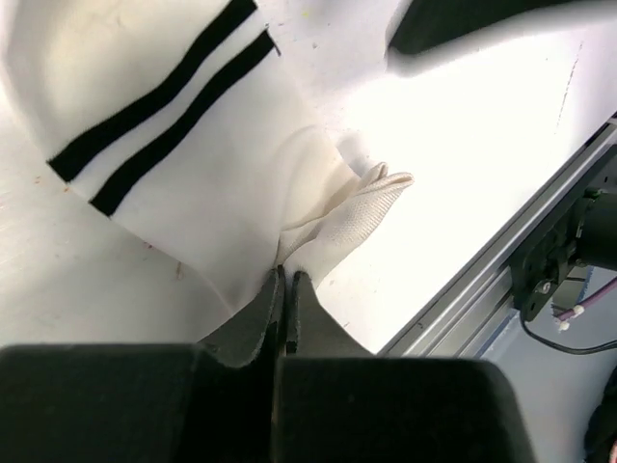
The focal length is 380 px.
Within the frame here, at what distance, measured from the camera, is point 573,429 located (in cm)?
49.5

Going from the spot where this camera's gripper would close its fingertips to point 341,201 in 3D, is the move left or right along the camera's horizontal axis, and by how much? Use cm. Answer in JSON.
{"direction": "right", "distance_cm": 2.1}

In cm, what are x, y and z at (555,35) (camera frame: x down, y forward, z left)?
(-13.7, 25.7, -17.1)

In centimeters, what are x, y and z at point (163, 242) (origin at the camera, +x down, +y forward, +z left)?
(0.3, 12.8, 4.9)

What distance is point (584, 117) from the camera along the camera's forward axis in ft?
1.032

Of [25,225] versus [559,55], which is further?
[559,55]

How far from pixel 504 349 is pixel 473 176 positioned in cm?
15.7

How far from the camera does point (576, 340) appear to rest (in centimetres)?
42.1

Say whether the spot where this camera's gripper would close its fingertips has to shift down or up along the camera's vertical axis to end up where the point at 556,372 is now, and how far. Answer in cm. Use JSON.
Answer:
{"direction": "down", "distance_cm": 13.2}

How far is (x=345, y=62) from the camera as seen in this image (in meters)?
0.157

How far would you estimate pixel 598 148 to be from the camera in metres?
0.341

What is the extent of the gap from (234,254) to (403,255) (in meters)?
0.103

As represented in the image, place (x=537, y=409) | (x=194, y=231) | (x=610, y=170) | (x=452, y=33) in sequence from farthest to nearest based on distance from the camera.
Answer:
(x=537, y=409) > (x=610, y=170) > (x=194, y=231) > (x=452, y=33)

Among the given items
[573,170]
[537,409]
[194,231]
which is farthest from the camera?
[537,409]

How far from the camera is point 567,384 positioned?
43.8 cm

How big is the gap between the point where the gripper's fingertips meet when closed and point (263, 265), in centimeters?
1.3

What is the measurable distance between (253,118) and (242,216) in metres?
0.036

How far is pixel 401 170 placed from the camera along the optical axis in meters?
0.192

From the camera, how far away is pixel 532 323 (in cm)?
32.5

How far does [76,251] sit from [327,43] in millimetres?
118

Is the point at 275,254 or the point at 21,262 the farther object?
the point at 275,254

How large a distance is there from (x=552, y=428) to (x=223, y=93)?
0.529m

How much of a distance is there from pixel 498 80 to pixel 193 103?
192mm

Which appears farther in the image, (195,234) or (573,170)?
(573,170)

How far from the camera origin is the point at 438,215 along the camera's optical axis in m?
0.219

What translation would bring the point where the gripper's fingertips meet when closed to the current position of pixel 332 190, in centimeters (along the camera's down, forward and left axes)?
(-3.6, 1.1, -1.7)

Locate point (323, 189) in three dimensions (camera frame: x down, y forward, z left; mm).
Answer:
(-19, 158, -7)
